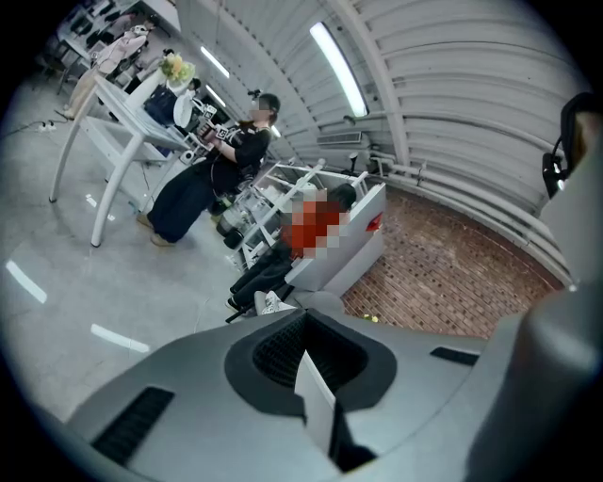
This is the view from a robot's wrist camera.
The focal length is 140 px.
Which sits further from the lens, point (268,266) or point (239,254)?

That's point (239,254).

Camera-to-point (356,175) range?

Approximately 5.5ft.

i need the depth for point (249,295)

Depth: 3.7ft.

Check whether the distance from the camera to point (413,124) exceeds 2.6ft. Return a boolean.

True

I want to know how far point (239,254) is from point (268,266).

They're about 3.6ft apart.

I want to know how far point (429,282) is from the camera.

3.9ft or so.

